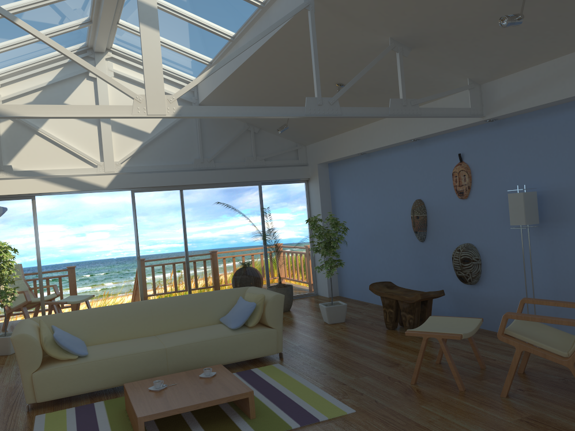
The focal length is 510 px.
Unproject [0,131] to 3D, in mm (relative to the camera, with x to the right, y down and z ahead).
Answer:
(-3867, -1140, 6891)

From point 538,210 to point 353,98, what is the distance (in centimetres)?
251

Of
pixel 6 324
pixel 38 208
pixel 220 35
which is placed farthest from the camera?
pixel 38 208

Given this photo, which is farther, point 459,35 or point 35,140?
point 35,140

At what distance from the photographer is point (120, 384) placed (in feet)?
14.5

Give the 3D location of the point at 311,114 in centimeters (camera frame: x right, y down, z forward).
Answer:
(20, -85, 431)

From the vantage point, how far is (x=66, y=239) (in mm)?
13196

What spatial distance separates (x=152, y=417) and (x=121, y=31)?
5.30m

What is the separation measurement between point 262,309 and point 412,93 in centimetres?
287

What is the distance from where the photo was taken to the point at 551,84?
4.38m

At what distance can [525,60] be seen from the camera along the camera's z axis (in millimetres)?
4467

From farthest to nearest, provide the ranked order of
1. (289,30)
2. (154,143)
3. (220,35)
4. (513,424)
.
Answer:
(154,143) > (220,35) > (289,30) > (513,424)

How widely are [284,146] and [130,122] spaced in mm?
2498

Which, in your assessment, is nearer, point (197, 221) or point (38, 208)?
point (197, 221)

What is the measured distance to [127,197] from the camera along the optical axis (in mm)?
13806

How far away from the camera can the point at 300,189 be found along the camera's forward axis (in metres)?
8.70

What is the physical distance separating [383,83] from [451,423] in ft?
11.9

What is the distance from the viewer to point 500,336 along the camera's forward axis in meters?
3.65

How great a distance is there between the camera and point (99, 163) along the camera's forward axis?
289 inches

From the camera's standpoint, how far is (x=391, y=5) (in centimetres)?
418

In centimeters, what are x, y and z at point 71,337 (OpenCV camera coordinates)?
(-192, 109, 455)

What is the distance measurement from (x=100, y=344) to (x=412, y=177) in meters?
4.11

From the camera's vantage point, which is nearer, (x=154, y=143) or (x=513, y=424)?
(x=513, y=424)
